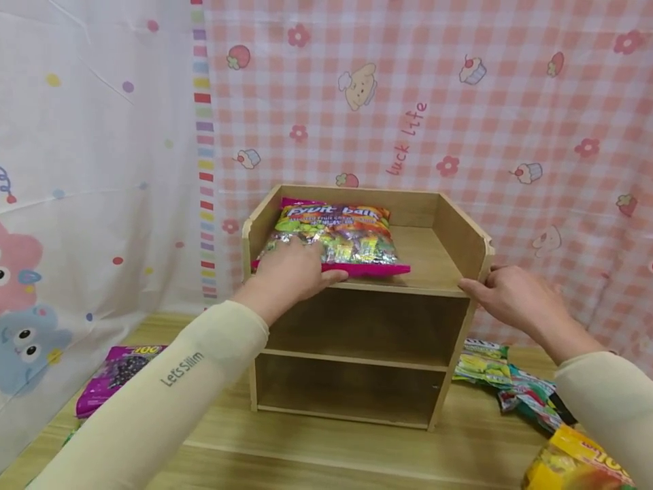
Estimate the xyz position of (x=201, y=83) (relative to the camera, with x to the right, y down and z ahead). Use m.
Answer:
(-0.221, -0.320, 0.590)

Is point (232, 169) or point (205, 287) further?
point (205, 287)

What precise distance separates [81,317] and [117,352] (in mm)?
105

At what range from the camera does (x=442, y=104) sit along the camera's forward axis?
23.33 inches

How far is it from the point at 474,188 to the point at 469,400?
44.4 centimetres

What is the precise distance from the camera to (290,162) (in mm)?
662

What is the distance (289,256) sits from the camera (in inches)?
15.90

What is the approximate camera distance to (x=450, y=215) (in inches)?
23.20

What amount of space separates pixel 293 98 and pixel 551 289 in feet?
1.66

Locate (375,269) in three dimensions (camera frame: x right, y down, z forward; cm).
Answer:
(6.6, 3.7, 46.8)

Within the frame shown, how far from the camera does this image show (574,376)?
314 millimetres

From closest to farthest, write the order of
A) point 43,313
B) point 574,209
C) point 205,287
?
point 43,313 → point 574,209 → point 205,287

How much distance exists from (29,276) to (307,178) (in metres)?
0.51

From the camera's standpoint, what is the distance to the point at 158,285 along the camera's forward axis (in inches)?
31.83

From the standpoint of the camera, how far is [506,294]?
1.290 ft

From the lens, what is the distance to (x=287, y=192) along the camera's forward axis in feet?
2.19

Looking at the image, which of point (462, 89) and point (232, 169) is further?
point (232, 169)

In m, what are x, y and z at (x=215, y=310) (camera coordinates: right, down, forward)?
(-0.107, 0.070, 0.319)

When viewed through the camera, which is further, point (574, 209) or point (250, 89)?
point (574, 209)

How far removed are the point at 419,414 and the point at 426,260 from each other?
1.041 feet

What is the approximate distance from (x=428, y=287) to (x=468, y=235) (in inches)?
4.08

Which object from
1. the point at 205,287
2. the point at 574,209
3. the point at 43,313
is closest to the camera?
the point at 43,313

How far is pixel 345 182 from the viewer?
26.34 inches
